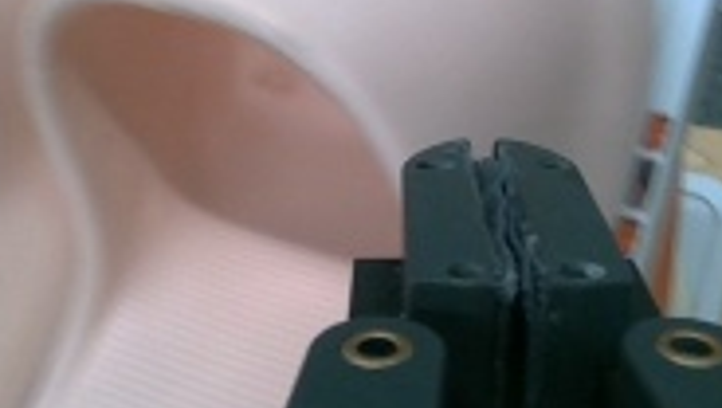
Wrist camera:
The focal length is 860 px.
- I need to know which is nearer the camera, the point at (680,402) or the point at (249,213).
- The point at (680,402)
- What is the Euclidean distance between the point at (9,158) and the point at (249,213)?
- Roughly 5.3cm
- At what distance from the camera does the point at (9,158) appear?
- Roughly 19.2cm
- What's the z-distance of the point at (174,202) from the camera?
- Roughly 19.8cm
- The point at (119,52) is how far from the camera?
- Roughly 18.3cm
